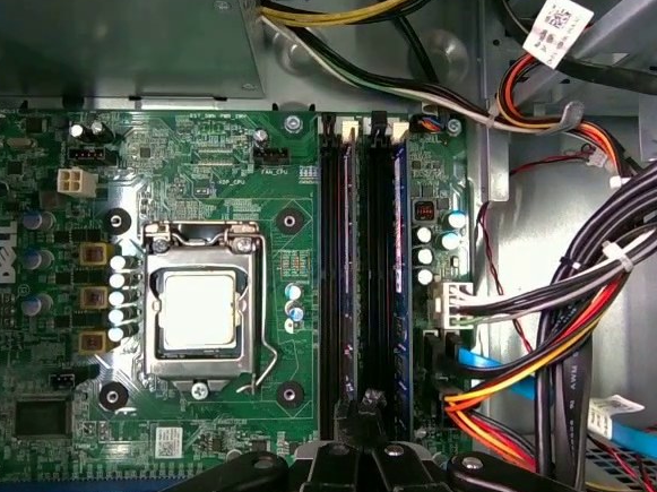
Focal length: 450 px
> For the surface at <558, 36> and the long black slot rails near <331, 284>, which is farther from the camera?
the long black slot rails near <331, 284>
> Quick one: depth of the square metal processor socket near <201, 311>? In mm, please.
~188 millimetres
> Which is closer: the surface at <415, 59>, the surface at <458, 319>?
the surface at <458, 319>
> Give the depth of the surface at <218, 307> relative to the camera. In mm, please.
~189 millimetres
